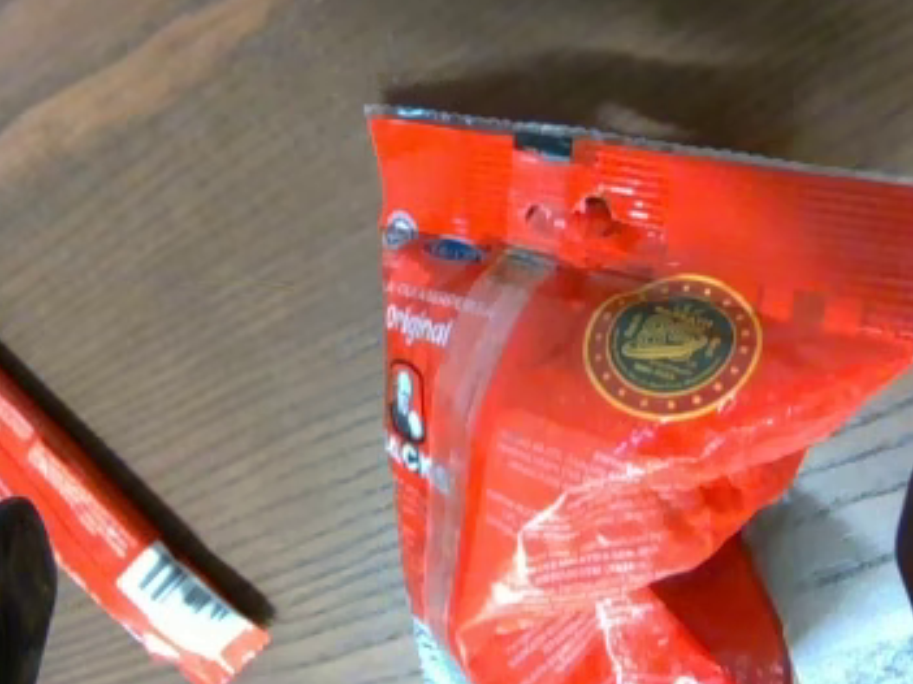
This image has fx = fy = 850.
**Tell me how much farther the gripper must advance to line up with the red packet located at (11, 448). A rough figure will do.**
11 cm from the fingertips.

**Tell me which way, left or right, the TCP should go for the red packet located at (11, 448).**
Left, that's it.

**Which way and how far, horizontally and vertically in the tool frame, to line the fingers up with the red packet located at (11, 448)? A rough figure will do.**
Move the gripper 12 cm left and 8 cm down.

